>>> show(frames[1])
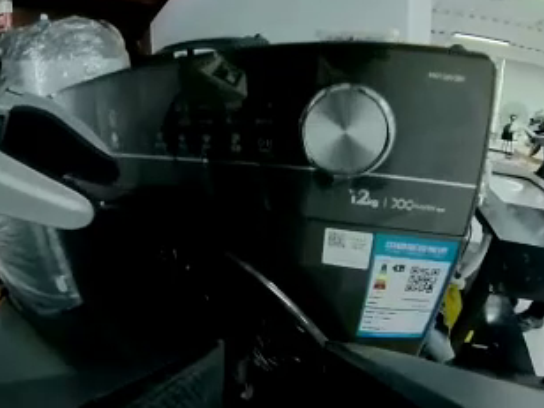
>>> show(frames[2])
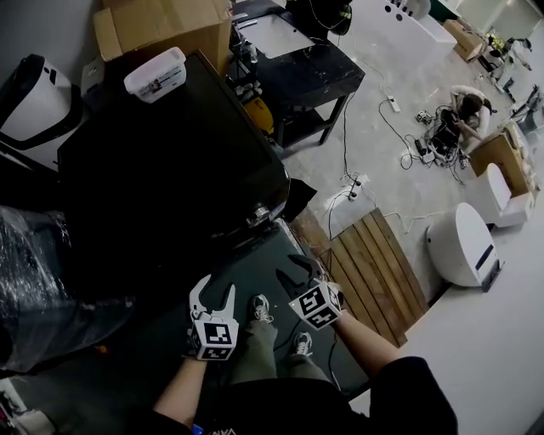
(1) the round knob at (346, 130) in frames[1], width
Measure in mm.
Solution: 64 mm
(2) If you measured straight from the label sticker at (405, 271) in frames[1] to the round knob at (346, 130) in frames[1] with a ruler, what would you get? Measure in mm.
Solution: 128 mm
